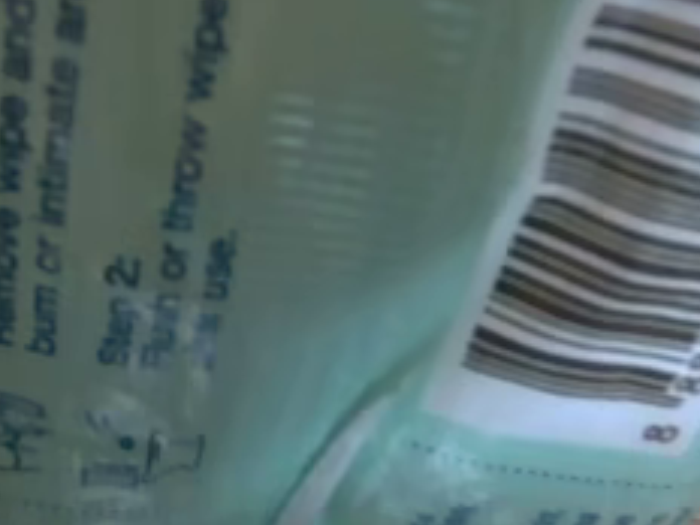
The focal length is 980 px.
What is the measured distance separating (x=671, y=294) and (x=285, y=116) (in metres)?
0.025

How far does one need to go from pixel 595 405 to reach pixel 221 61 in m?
0.032

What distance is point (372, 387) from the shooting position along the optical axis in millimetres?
61

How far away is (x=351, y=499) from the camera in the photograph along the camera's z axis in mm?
66

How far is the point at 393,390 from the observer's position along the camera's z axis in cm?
6.1

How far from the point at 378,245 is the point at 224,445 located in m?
0.018

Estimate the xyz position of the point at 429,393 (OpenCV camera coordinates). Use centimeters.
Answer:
(0.5, 0.8, 6.1)

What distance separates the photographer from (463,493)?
6.7 centimetres

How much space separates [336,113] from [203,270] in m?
0.012

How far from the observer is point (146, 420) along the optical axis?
0.061 m

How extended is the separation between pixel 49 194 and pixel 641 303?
0.034 metres

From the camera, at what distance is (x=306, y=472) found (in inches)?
2.56

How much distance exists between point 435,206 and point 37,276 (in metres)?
0.022

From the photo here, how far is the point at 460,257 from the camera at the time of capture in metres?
0.056

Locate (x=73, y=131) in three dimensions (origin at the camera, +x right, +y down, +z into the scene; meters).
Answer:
(-0.014, -0.006, 0.050)

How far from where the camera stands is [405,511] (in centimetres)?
6.7

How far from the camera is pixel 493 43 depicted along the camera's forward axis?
49mm

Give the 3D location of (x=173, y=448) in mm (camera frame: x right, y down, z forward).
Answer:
(-12, 12, 63)
